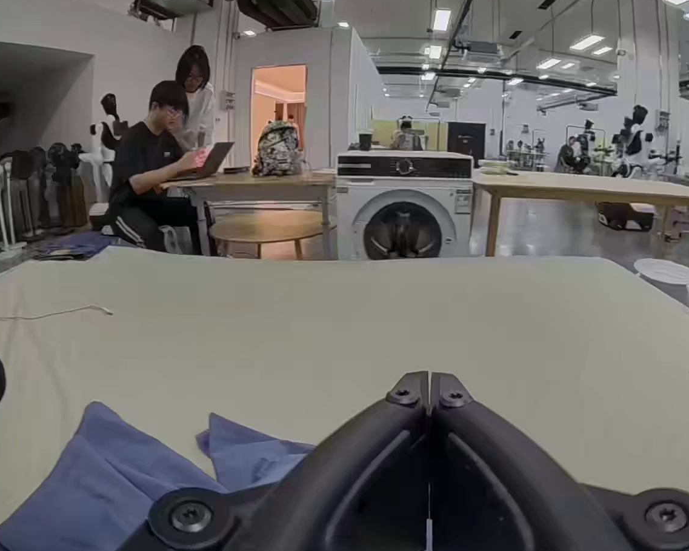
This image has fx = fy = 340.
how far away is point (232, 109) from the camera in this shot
6.15 metres.

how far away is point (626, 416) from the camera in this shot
0.34 metres.

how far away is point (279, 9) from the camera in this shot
4.54 metres.

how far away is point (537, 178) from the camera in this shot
1.51 metres.

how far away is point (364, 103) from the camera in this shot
7.06 metres.

